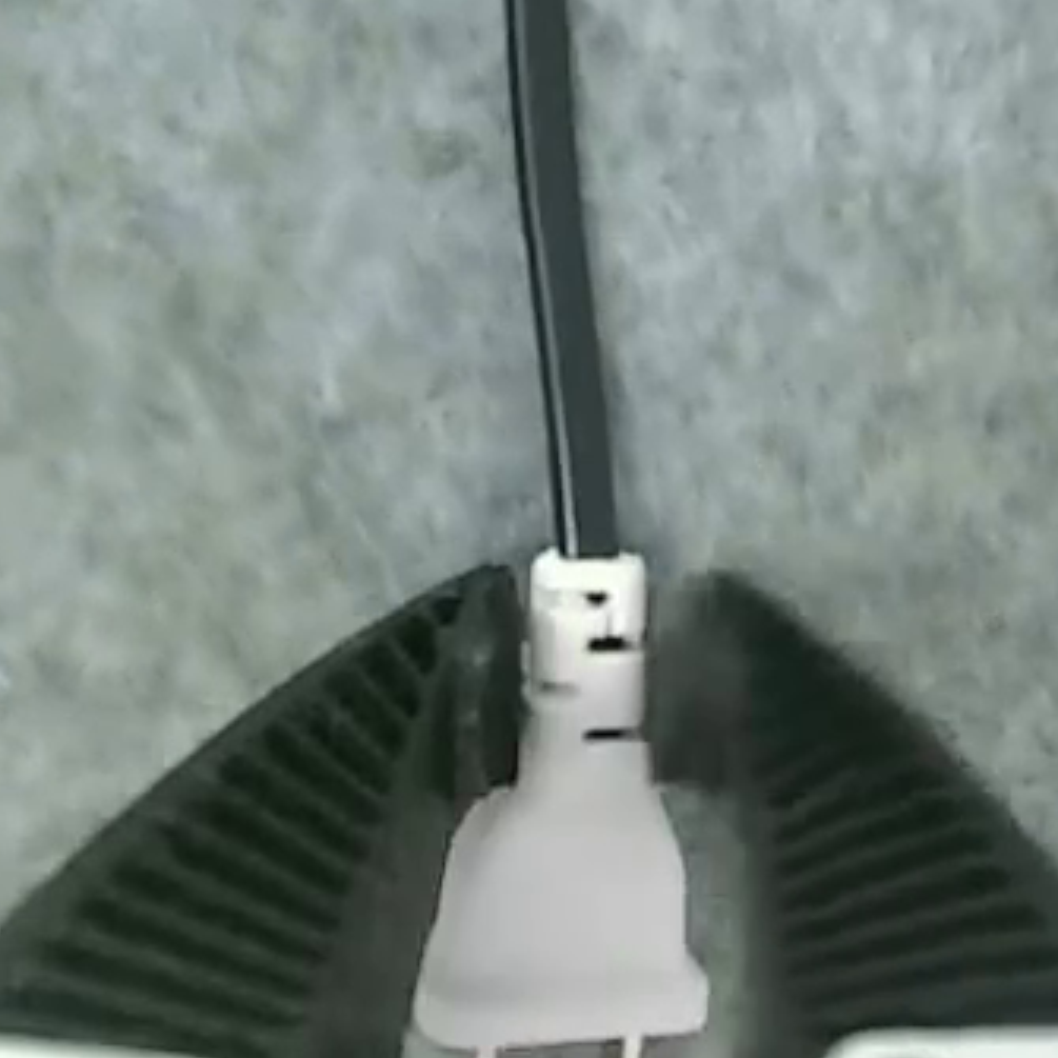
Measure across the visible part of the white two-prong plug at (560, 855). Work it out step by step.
True span: about 4.3 cm
Endpoints: (560, 557), (560, 1043)
Apparent span = 1043 - 557 = 486 px
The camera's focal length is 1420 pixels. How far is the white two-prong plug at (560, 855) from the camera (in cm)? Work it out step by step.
Distance = focal length * true span / apparent span = 1420 * 4.3 / 486 = 12.6 cm
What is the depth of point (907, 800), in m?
0.10
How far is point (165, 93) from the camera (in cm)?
12.3
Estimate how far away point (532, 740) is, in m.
0.12
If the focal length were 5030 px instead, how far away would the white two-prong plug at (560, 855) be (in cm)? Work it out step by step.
Distance = focal length * true span / apparent span = 5030 * 4.3 / 486 = 44.5 cm
